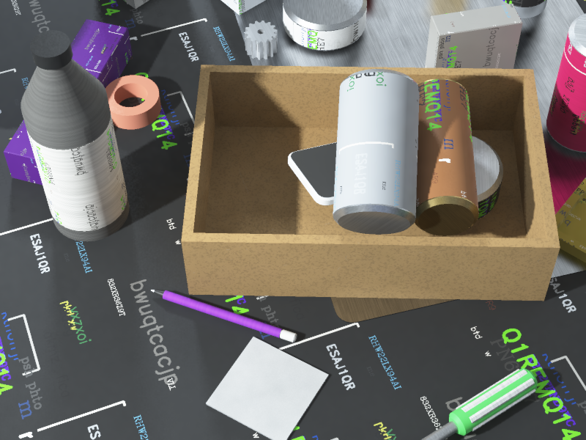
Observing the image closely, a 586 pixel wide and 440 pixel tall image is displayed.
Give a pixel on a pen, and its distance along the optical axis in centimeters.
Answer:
[227, 315], 92.1 centimeters

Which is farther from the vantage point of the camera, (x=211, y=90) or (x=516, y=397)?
(x=211, y=90)

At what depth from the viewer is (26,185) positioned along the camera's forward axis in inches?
40.13

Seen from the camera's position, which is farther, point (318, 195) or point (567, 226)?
point (567, 226)

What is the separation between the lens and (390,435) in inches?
33.86

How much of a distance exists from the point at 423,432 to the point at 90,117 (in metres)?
0.358

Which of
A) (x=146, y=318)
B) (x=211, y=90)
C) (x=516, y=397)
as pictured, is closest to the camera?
(x=516, y=397)

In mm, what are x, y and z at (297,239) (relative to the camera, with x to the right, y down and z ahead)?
(3, 15, 883)

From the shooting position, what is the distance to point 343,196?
872mm

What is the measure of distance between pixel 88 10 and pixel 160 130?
0.192 metres

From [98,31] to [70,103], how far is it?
0.251 m

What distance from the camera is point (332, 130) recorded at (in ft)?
3.452

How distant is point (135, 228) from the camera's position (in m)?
0.987

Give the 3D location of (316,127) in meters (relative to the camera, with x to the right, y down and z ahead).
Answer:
(0.023, -0.088, 1.053)

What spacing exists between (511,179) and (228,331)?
0.299 metres

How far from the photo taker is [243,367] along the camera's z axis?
896mm

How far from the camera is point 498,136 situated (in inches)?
41.14

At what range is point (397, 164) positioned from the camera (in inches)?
34.24

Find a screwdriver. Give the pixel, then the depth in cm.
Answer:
(488, 404), 85.3 cm
